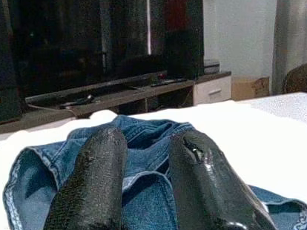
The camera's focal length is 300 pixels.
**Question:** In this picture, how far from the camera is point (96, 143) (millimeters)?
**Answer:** Maybe 80 millimeters.

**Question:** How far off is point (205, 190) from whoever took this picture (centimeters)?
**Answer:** I'd say 6.8 centimeters.

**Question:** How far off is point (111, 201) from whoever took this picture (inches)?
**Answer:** Depth: 2.5 inches.

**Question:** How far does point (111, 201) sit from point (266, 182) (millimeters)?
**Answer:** Around 351 millimeters.

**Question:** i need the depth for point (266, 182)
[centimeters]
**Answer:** It's about 37.7 centimeters away.

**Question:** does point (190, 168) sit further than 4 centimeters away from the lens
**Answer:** Yes.

